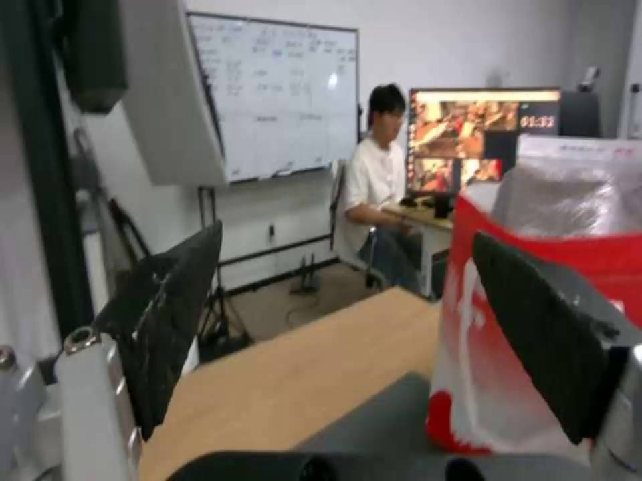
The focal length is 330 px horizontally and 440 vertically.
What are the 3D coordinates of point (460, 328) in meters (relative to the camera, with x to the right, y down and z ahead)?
(0.152, 0.071, 0.349)

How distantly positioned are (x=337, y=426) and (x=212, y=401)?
0.223 metres

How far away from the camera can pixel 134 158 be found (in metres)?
2.362

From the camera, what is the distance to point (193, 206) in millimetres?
2658

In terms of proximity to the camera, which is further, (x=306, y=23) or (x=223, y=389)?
(x=306, y=23)

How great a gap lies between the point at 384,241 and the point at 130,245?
169.7cm

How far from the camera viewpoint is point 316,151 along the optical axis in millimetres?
3098

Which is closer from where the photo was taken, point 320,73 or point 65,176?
point 65,176

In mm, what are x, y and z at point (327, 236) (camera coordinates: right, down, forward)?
(79, -30, 3460)

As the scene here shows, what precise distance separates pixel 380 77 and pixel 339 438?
10.922ft

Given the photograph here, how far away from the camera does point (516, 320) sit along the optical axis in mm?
98

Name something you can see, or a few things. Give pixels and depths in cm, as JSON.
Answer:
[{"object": "takeout bag", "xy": [498, 374], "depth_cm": 31.8}]

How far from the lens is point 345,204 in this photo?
211.9 cm

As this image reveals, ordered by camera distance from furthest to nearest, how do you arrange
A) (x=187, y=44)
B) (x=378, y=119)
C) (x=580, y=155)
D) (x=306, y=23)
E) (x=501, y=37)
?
1. (x=501, y=37)
2. (x=306, y=23)
3. (x=378, y=119)
4. (x=187, y=44)
5. (x=580, y=155)

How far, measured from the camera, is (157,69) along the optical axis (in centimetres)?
131.2

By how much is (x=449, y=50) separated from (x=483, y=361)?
13.803 ft

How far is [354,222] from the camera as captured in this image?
80.60 inches

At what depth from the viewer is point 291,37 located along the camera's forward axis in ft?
8.996
